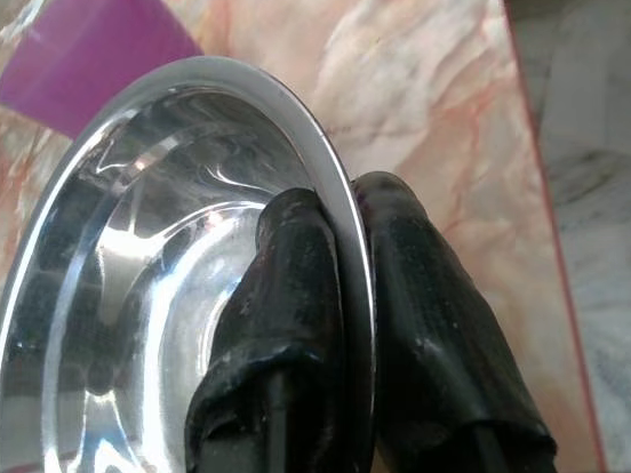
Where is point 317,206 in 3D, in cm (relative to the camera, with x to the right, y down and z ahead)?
(0.0, -0.5, 7.5)

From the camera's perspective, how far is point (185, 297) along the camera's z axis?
15.3cm

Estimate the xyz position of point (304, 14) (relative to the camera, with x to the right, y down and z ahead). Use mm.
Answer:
(-5, -109, 226)

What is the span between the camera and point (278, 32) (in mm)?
232

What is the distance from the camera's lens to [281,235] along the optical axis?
0.068 m

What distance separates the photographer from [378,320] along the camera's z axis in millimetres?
62

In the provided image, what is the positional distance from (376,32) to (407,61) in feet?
0.089

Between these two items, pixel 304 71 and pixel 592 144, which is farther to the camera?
pixel 592 144

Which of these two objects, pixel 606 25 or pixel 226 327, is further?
pixel 606 25

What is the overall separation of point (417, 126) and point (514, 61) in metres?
0.036

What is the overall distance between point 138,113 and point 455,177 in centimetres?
9.6

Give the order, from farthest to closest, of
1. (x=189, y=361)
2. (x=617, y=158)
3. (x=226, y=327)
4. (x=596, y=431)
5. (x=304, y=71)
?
1. (x=617, y=158)
2. (x=304, y=71)
3. (x=189, y=361)
4. (x=596, y=431)
5. (x=226, y=327)

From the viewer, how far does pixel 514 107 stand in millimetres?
134

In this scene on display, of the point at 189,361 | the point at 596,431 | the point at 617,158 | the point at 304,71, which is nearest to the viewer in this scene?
the point at 596,431

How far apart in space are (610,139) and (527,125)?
843mm

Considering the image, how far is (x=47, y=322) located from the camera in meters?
0.155

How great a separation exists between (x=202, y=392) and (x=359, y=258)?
29 mm

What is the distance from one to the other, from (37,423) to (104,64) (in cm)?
12.1

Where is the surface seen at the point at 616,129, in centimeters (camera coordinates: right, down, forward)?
(54.5, -19.3, 81.3)

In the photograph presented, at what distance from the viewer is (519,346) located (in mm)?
106

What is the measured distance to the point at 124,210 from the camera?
6.20 inches

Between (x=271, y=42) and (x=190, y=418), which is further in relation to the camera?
(x=271, y=42)

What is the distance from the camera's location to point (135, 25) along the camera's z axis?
0.172 meters
